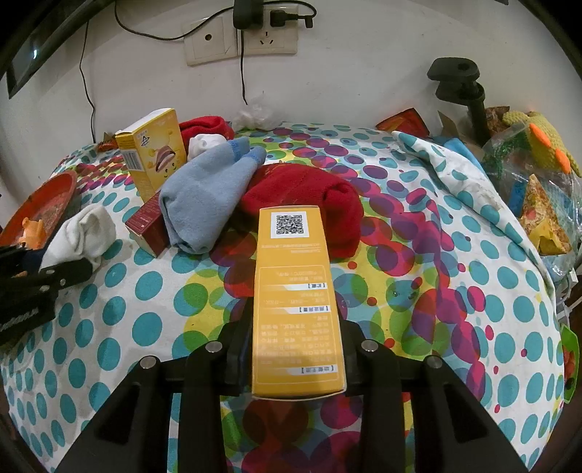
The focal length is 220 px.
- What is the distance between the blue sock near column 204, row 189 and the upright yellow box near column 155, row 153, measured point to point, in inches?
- 2.7 in
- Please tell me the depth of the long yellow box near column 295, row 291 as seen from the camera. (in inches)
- 3.2 in
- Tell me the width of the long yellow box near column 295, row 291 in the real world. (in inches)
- 1.2 in
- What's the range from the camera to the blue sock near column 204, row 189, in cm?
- 13.5 cm
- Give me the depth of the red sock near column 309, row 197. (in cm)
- 12.6 cm
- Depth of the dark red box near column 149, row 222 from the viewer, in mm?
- 137 mm
